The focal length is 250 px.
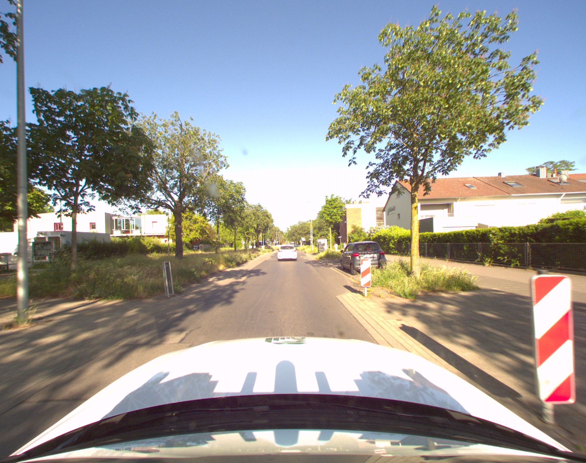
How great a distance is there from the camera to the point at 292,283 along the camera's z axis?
952cm

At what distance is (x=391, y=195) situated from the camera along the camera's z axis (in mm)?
12414

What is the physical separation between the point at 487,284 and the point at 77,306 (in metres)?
11.5

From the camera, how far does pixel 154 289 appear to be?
25.3 feet

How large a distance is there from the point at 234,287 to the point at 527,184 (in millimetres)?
36923

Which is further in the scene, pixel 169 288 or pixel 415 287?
pixel 169 288

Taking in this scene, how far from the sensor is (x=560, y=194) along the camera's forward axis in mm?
28502

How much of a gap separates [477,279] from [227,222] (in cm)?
2291

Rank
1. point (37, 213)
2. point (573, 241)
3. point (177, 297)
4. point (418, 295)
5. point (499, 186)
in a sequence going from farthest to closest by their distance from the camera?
point (499, 186), point (37, 213), point (573, 241), point (177, 297), point (418, 295)

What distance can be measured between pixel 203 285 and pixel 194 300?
284cm

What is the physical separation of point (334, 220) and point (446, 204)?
14.5m

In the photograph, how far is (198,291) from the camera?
8461 mm

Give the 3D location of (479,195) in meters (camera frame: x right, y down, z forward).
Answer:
(19.95, -3.81, 27.99)

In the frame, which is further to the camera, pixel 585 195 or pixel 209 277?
pixel 585 195

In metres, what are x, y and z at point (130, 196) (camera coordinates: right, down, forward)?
(-5.93, -1.26, 8.80)

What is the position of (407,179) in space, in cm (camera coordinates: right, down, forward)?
(403, -181, 918)

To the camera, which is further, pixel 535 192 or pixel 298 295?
pixel 535 192

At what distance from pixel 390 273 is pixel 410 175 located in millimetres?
3566

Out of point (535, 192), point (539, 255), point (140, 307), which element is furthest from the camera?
point (535, 192)

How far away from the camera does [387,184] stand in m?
12.1

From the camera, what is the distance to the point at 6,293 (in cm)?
701

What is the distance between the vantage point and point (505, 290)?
6.98 meters

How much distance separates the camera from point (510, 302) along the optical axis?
5.72 meters
